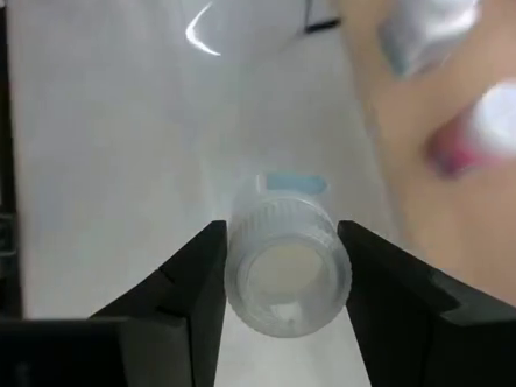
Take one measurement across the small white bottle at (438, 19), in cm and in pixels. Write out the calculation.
Real size ~ 4.7 cm
Endpoints: (396, 1), (467, 33)
Size in the image = sqrt((467 - 396)**2 + (33 - 1)**2) = 78 px
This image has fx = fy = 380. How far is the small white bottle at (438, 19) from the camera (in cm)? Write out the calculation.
Depth = focal length * real size / size in the image = 380 * 4.7 / 78 = 22.9 cm
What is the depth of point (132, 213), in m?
0.431
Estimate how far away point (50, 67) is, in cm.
48.0
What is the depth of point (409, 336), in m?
0.068
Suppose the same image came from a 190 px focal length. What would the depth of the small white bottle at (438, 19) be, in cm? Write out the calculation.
Depth = focal length * real size / size in the image = 190 * 4.7 / 78 = 11.4 cm
